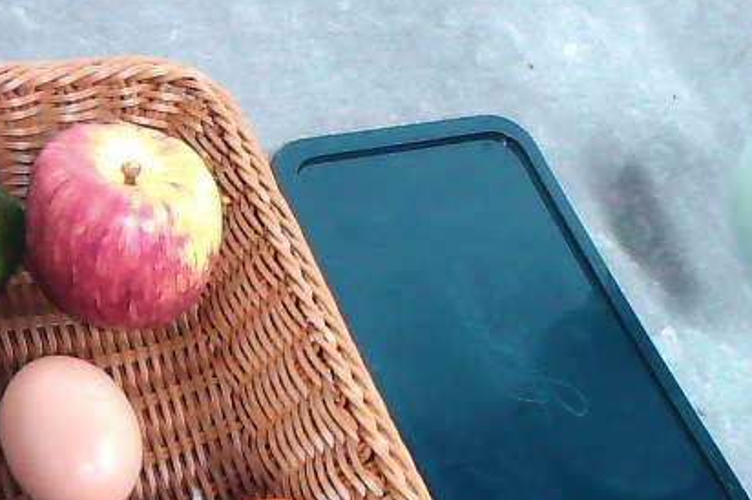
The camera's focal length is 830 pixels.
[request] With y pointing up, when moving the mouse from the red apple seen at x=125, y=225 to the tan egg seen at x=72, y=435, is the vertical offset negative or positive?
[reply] negative
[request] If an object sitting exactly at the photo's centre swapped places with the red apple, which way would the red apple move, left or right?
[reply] right
